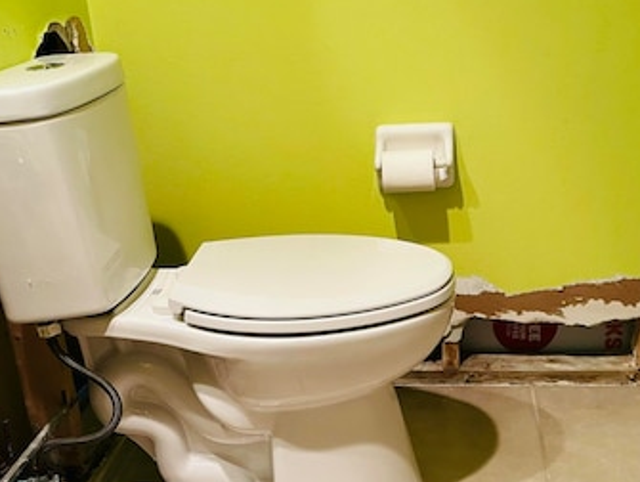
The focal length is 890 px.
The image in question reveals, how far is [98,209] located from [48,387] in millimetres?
390

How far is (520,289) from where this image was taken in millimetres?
1792

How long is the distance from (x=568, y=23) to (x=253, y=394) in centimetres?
87

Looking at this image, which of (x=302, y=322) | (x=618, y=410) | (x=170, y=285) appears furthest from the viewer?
(x=618, y=410)

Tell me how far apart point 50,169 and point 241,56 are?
58 centimetres

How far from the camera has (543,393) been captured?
1.80m

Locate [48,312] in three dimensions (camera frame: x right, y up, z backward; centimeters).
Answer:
(-39, -11, -132)

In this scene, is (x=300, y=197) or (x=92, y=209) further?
(x=300, y=197)

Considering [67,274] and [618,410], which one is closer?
[67,274]

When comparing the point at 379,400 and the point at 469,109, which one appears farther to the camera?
the point at 469,109

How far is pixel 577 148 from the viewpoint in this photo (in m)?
1.68

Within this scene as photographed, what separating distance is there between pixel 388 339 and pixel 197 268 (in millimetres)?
341

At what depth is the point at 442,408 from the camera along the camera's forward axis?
1770mm

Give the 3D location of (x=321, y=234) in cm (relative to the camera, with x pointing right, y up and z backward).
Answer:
(0, 1, -165)

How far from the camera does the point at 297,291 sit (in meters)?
1.29

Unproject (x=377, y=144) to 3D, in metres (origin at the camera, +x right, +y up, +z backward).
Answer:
(0.11, 0.18, -1.69)

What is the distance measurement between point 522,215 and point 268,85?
548 mm

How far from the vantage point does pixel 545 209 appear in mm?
1723

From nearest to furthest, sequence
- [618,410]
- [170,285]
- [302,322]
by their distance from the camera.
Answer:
[302,322]
[170,285]
[618,410]

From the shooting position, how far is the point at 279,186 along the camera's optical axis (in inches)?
70.1

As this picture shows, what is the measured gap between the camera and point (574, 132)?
5.50ft

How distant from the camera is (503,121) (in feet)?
5.52

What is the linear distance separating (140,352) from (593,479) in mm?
804
